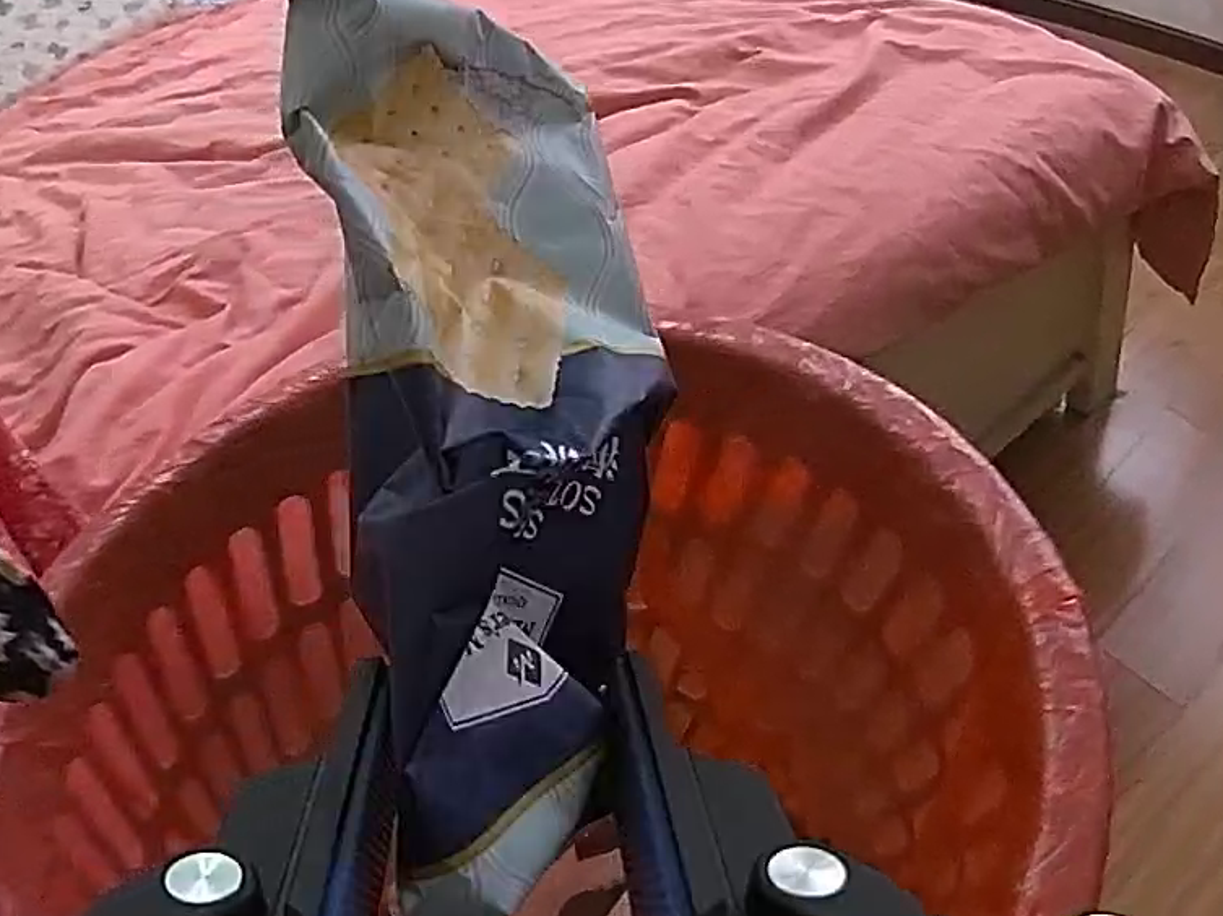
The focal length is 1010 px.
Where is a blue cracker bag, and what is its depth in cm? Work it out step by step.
Pixel: (505, 359)
Edges: (349, 451), (667, 404)
Size in the image = √((667 - 349)² + (451 - 404)²) = 321 px
Real size ≈ 3.3 cm
Depth = focal length × real size / size in the image = 1010 × 3.3 / 321 = 10.4 cm
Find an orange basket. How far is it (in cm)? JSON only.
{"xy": [856, 616], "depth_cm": 27.3}
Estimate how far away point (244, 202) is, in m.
1.083
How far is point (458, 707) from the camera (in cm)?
9.8
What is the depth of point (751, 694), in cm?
34.2
